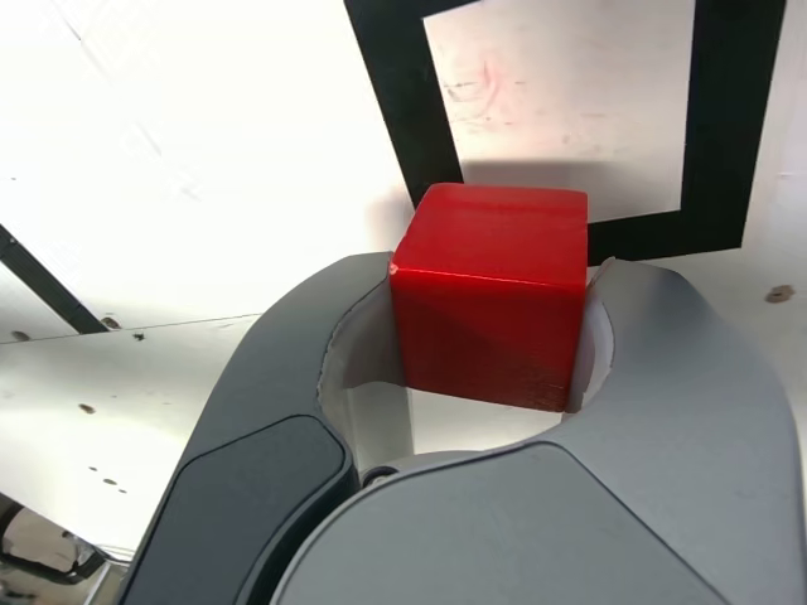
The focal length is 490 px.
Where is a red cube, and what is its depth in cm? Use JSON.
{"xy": [488, 265], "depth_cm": 10.1}
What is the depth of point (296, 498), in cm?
6.4
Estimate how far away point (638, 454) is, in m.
0.060
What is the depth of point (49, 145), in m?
0.168
